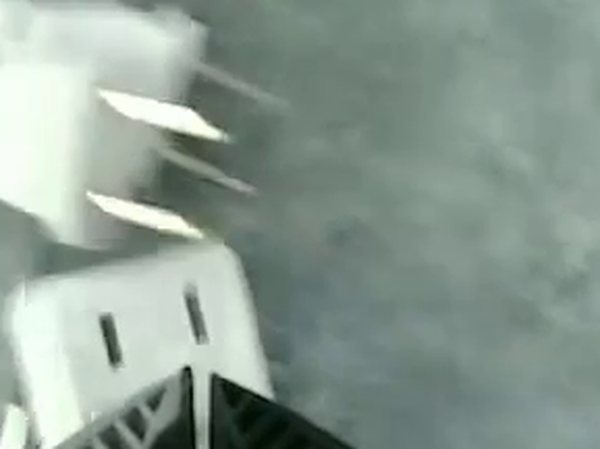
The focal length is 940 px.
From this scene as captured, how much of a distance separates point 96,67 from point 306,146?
0.034 metres

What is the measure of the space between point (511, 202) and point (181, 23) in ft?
0.174

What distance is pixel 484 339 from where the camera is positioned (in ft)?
0.454

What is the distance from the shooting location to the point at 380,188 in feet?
0.440

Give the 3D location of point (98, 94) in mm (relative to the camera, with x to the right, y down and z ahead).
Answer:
(-24, -15, 112)

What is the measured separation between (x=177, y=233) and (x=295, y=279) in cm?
1.8

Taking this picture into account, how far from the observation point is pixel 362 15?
0.130 m

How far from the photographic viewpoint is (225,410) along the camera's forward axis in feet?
0.377

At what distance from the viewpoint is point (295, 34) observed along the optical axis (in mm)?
130

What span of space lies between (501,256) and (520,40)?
3.1 cm

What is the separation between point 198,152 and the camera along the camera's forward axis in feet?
0.434

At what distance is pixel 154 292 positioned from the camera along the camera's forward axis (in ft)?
0.413

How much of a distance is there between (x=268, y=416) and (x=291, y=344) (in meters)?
0.025

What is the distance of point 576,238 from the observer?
0.447 feet

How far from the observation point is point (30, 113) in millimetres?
112

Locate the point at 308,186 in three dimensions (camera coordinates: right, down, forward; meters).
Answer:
(0.001, -0.005, 0.134)

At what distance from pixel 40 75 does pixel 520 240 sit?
0.070 m

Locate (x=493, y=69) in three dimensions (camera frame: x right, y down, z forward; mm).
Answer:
(27, -22, 132)
